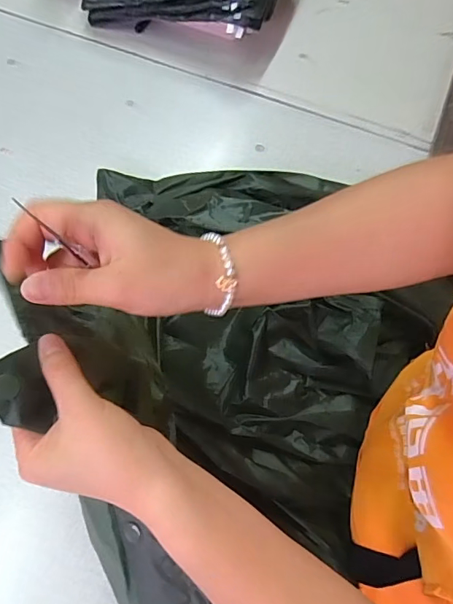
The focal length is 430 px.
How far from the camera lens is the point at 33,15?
0.809 m

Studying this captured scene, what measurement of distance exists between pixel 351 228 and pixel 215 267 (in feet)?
0.309

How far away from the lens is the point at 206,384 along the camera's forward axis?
50.4cm

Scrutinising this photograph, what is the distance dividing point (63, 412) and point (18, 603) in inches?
11.54

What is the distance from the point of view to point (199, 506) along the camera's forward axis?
23.1cm

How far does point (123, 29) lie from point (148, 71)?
0.102 meters

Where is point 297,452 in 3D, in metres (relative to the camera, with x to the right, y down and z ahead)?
(0.076, 0.167, 0.460)

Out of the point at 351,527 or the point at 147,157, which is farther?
the point at 147,157

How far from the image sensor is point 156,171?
2.156ft

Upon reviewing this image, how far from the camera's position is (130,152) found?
67.5cm

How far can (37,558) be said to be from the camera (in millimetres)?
388

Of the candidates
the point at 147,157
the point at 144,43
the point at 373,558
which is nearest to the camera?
the point at 373,558

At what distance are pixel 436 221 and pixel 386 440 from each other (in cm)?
21.0

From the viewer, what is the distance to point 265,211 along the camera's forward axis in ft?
1.829

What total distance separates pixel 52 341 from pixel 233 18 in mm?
658

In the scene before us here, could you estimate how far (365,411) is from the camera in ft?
1.634

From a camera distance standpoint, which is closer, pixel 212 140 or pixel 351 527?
pixel 351 527

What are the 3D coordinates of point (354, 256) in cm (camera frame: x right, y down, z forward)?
(8.1, -2.6, 30.2)

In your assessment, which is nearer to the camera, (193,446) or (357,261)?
(357,261)

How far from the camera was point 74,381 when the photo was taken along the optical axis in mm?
235

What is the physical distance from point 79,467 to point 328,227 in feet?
0.686

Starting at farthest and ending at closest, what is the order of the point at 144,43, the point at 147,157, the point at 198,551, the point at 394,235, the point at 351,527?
the point at 144,43, the point at 147,157, the point at 351,527, the point at 394,235, the point at 198,551

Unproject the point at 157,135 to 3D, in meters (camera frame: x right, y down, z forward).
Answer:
(-0.111, -0.247, 0.701)
